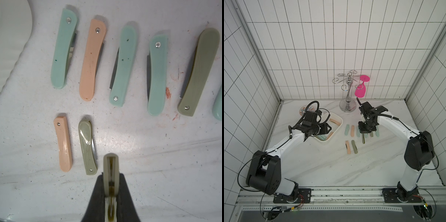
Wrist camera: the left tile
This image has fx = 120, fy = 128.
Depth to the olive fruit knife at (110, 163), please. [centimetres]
About 8.0 cm.
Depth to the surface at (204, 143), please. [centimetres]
About 18.8 cm.
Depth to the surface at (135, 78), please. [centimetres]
About 17.6 cm.
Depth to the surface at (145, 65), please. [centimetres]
About 17.0 cm.
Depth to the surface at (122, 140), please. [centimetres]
About 20.5 cm.
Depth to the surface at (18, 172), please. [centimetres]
About 26.0 cm.
